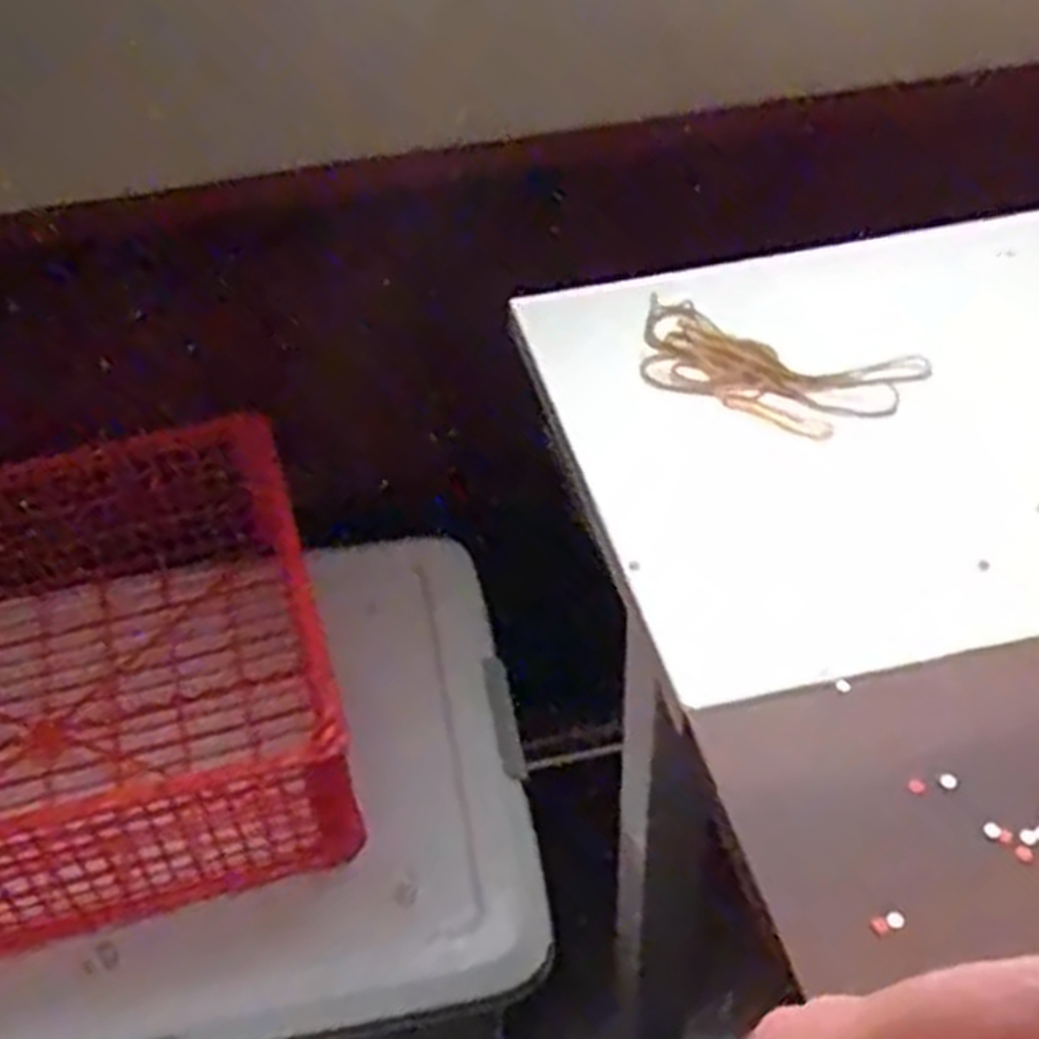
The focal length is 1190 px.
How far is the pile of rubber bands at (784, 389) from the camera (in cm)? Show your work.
Edge pixels: (647, 311), (930, 377)
True size ≈ 14.0 cm
Size in the image = √((930 - 647)² + (377 - 311)²) = 291 px
Distance from the camera = focal length × true size / size in the image = 1190 × 14.0 / 291 = 57.3 cm
